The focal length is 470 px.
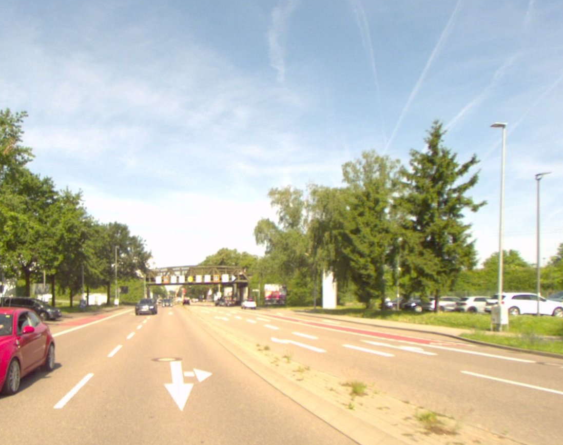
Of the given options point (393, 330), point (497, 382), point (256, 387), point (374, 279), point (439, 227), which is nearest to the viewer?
point (256, 387)

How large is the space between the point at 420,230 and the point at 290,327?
46.0ft

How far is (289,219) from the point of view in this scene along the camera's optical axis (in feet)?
237

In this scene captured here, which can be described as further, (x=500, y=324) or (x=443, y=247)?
(x=443, y=247)

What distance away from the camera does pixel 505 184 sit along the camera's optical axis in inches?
1048

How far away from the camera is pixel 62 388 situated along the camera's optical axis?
7725 millimetres

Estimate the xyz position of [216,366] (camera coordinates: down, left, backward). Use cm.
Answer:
(342, 157, -1087)

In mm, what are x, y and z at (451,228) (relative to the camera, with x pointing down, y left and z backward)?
(664, -10233, -34053)

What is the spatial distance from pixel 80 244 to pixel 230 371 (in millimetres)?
41435

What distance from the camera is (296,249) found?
65.3 metres

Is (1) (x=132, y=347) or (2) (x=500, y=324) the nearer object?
(1) (x=132, y=347)

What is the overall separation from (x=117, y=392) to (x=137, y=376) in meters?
1.62

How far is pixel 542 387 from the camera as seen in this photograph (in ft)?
33.0

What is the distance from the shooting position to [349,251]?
43.2 meters

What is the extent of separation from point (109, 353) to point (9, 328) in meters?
5.59

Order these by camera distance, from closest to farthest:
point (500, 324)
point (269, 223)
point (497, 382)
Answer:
point (497, 382) < point (500, 324) < point (269, 223)

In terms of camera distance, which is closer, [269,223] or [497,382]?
[497,382]

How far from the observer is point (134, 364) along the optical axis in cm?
1080

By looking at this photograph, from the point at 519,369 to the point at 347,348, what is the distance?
4.94 m

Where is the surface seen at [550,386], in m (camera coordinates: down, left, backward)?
(3.27, -5.03, -10.27)

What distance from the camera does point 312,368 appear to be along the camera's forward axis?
1069 centimetres

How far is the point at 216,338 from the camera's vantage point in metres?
17.2

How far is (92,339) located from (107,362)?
748 centimetres
